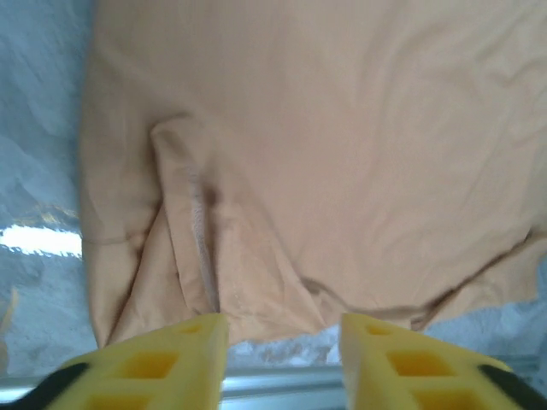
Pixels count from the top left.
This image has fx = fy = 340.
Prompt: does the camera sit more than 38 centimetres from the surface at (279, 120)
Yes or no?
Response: No

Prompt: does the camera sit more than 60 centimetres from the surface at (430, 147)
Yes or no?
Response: No

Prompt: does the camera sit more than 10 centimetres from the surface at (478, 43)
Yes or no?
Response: Yes

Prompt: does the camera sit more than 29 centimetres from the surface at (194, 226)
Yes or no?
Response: No

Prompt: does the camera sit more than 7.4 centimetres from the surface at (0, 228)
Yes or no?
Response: Yes

